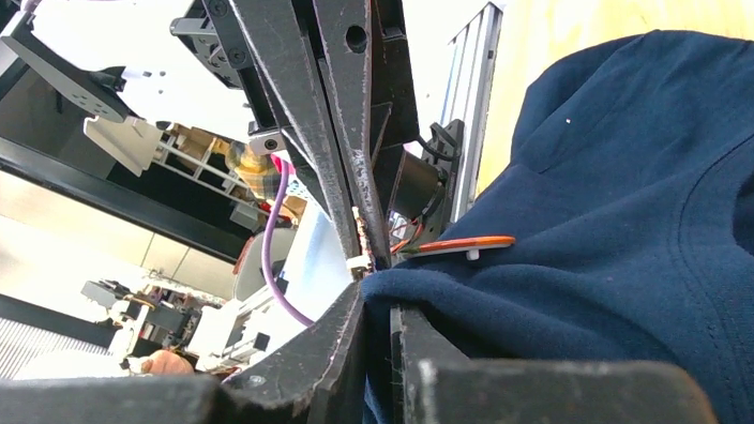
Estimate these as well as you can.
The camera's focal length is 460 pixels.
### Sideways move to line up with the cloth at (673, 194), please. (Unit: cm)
right 12.6 centimetres

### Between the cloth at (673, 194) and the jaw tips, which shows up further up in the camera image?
the cloth at (673, 194)

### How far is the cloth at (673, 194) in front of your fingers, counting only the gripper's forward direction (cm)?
approx. 6.2 centimetres

